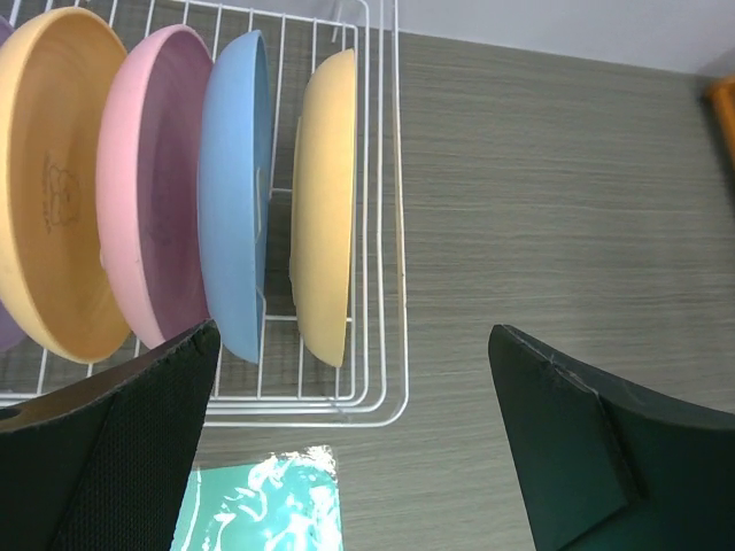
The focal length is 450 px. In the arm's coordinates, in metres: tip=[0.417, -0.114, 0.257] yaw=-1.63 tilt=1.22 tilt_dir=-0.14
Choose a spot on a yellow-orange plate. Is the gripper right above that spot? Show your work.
Yellow-orange plate: pixel (60, 62)
Where the gripper would land: (297, 392)
Offset right in the image ≈ -0.146 m
Offset up in the image ≈ 0.155 m
Image right, in the arm's axes = (cos(yaw), sin(yaw)) = (cos(-1.63), sin(-1.63)) = (-0.059, -0.998)
Image up, in the arm's axes = (-sin(yaw), cos(yaw)) = (0.998, -0.059)
Move = offset right * image right + offset up * image up = -0.146 * (-0.059, -0.998) + 0.155 * (0.998, -0.059) = (0.163, 0.137) m
New position = tip + move = (0.417, -0.114) + (0.163, 0.137) = (0.580, 0.023) m
Length of the move = sqrt(0.163^2 + 0.137^2) = 0.213 m
Lined up (within 0.02 m)? 0.213 >= 0.02, so no
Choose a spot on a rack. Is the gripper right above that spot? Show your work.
Rack: pixel (287, 390)
Where the gripper would land: (297, 392)
Offset right in the image ≈ -0.007 m
Offset up in the image ≈ 0.002 m
Image right, in the arm's axes = (cos(yaw), sin(yaw)) = (cos(-1.63), sin(-1.63)) = (-0.059, -0.998)
Image up, in the arm's axes = (-sin(yaw), cos(yaw)) = (0.998, -0.059)
Move = offset right * image right + offset up * image up = -0.007 * (-0.059, -0.998) + 0.002 * (0.998, -0.059) = (0.002, 0.007) m
New position = tip + move = (0.417, -0.114) + (0.002, 0.007) = (0.419, -0.107) m
Length of the move = sqrt(0.002^2 + 0.007^2) = 0.007 m
Lined up (within 0.02 m)? 0.007 < 0.02, so yes
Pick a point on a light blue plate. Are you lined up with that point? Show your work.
Light blue plate: pixel (238, 117)
Where the gripper would land: (297, 392)
Offset right in the image ≈ -0.048 m
Offset up in the image ≈ 0.098 m
Image right, in the arm's axes = (cos(yaw), sin(yaw)) = (cos(-1.63), sin(-1.63)) = (-0.059, -0.998)
Image up, in the arm's axes = (-sin(yaw), cos(yaw)) = (0.998, -0.059)
Move = offset right * image right + offset up * image up = -0.048 * (-0.059, -0.998) + 0.098 * (0.998, -0.059) = (0.101, 0.042) m
New position = tip + move = (0.417, -0.114) + (0.101, 0.042) = (0.518, -0.072) m
Length of the move = sqrt(0.101^2 + 0.042^2) = 0.109 m
Lined up (within 0.02 m)? 0.109 >= 0.02, so no
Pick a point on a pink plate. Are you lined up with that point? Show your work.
Pink plate: pixel (179, 66)
Where the gripper would land: (297, 392)
Offset right in the image ≈ -0.092 m
Offset up in the image ≈ 0.178 m
Image right, in the arm's axes = (cos(yaw), sin(yaw)) = (cos(-1.63), sin(-1.63)) = (-0.059, -0.998)
Image up, in the arm's axes = (-sin(yaw), cos(yaw)) = (0.998, -0.059)
Move = offset right * image right + offset up * image up = -0.092 * (-0.059, -0.998) + 0.178 * (0.998, -0.059) = (0.183, 0.081) m
New position = tip + move = (0.417, -0.114) + (0.183, 0.081) = (0.600, -0.033) m
Length of the move = sqrt(0.183^2 + 0.081^2) = 0.200 m
Lined up (within 0.02 m)? 0.200 >= 0.02, so no
